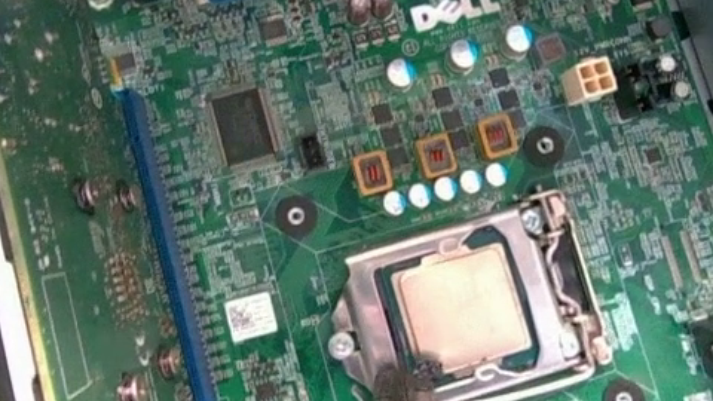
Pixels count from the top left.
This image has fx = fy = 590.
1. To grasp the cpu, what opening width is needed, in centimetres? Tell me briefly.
3.1 centimeters
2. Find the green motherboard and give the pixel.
(334,83)
